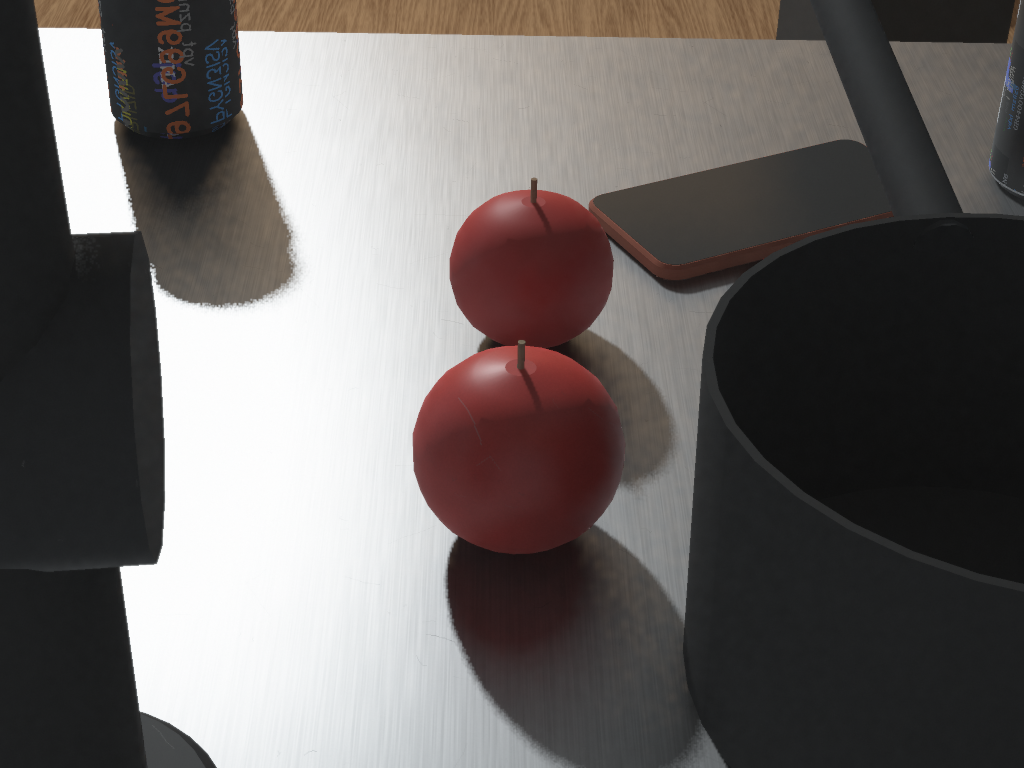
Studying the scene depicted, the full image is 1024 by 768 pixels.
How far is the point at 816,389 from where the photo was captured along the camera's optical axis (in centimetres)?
60.2

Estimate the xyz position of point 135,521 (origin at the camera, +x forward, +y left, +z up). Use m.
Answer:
(0.362, 0.079, -0.029)

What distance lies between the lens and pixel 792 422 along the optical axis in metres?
0.603

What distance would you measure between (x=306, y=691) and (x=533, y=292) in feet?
0.659

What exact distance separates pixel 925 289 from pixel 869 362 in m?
0.032

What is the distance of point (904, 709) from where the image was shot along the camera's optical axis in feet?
1.502

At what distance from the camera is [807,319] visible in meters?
0.582

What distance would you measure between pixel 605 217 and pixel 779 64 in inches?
8.83

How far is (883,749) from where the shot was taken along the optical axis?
0.469 meters

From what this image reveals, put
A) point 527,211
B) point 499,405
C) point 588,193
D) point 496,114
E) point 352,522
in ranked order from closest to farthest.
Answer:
point 499,405 → point 352,522 → point 527,211 → point 588,193 → point 496,114

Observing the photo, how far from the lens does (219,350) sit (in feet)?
2.343

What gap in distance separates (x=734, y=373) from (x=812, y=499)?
0.112 meters

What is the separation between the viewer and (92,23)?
316.3 cm

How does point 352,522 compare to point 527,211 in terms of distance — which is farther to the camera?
point 527,211

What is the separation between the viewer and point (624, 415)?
2.235ft

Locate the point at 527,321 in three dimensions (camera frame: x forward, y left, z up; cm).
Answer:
(68.8, -0.6, 2.5)

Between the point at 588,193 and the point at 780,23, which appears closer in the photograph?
the point at 588,193
